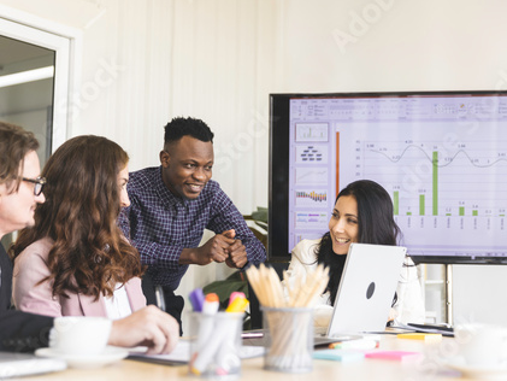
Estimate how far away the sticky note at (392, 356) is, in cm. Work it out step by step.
Endpoints: (365, 353), (419, 356)
True span ≈ 11.1 cm
Span in the image = √((419 - 365)² + (356 - 353)²) = 54 px
Focal length ≈ 700 px
Depth = focal length × true span / span in the image = 700 × 11.1 / 54 = 143.9 cm
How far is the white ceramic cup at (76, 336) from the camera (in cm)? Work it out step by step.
Endpoints: (49, 334), (109, 336)
True span ≈ 9.8 cm
Span in the image = √((109 - 49)² + (336 - 334)²) = 60 px
Depth = focal length × true span / span in the image = 700 × 9.8 / 60 = 114.3 cm
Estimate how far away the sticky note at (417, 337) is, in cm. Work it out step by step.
Endpoints: (397, 336), (442, 338)
True span ≈ 11.6 cm
Span in the image = √((442 - 397)² + (338 - 336)²) = 45 px
Depth = focal length × true span / span in the image = 700 × 11.6 / 45 = 180.4 cm
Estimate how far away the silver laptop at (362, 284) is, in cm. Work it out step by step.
Endpoints: (379, 245), (355, 335)
True span ≈ 22.8 cm
Span in the image = √((379 - 355)² + (335 - 245)²) = 93 px
Depth = focal length × true span / span in the image = 700 × 22.8 / 93 = 171.6 cm
